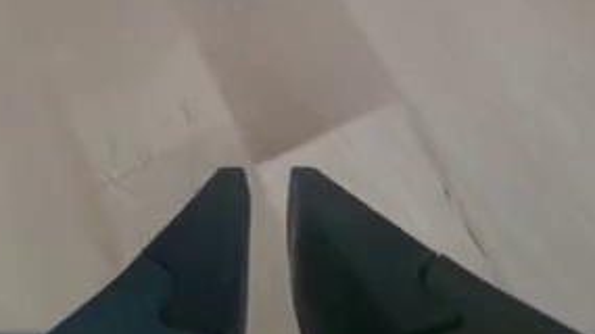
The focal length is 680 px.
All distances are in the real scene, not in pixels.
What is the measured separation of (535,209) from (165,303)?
153 millimetres

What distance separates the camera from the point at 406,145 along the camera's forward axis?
0.202 meters

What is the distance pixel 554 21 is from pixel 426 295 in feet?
0.525

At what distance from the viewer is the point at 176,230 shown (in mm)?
82

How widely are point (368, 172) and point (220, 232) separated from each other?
0.122 metres

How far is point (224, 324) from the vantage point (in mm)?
66

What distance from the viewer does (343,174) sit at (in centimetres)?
20.1

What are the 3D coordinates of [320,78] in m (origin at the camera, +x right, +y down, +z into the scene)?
(0.006, -0.027, 0.207)

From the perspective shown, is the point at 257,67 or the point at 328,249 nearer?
the point at 328,249

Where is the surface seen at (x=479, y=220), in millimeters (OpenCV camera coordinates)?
(49, 14, 197)

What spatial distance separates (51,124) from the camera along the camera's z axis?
0.208m

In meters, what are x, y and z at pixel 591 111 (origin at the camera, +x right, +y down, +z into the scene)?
(0.081, -0.016, 0.202)

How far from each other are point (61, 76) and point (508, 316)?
177 millimetres

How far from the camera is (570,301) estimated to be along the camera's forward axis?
0.631ft

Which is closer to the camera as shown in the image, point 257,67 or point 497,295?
point 497,295

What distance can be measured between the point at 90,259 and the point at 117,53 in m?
0.066

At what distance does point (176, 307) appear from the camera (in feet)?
0.211

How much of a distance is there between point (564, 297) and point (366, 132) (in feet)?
0.220

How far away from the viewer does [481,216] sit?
19.8 centimetres

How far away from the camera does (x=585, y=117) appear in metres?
0.202
